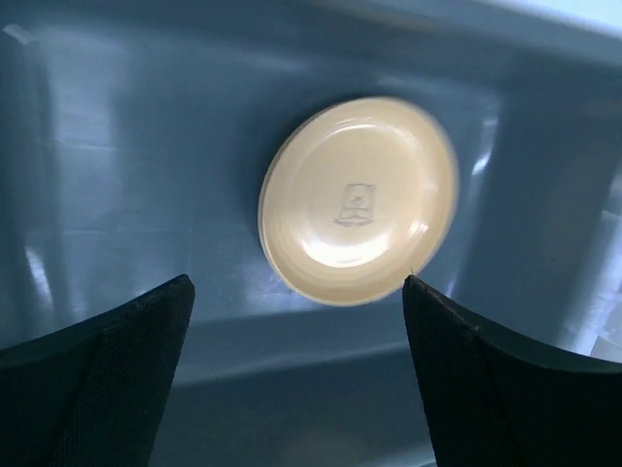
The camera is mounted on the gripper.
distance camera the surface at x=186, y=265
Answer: Approximately 14.4 inches.
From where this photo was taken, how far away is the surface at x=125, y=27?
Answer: Estimated at 11.2 inches.
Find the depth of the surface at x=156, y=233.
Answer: Close to 13.6 inches.
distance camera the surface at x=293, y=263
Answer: Roughly 14.9 inches from the viewpoint.
